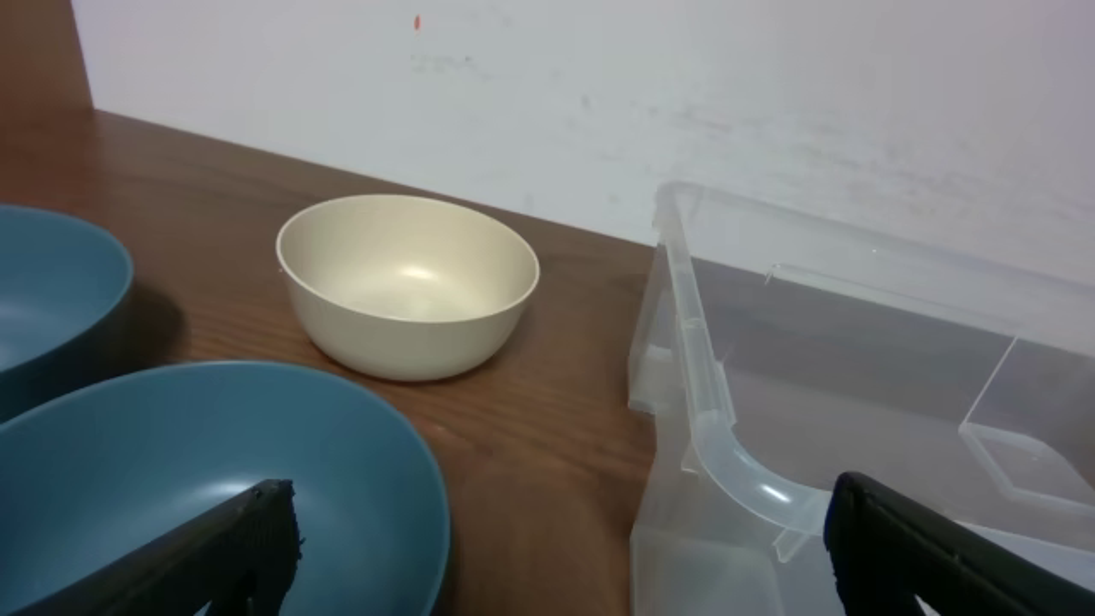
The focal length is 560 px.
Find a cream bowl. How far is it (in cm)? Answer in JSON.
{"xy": [413, 274], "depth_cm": 43.9}
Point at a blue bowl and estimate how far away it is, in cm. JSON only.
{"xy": [134, 452], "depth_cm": 24.1}
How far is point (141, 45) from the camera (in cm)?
56.3
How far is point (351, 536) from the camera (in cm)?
25.3
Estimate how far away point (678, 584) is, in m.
0.242
